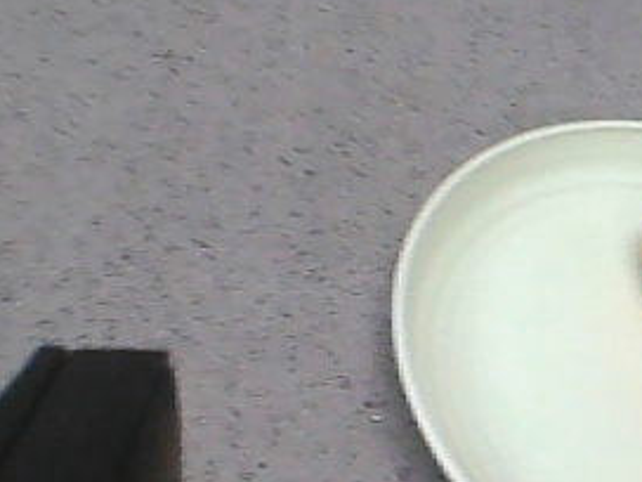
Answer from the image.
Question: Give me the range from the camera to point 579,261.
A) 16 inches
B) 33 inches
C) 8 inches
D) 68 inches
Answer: A

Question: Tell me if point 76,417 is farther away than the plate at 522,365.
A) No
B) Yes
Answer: A

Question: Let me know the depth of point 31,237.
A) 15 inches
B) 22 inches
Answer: A

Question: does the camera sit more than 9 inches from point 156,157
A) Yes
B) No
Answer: A

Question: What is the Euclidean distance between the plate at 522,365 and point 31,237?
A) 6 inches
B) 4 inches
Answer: A

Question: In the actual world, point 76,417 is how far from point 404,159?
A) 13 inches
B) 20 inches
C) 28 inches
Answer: A

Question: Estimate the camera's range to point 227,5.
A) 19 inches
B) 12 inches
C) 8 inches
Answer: A

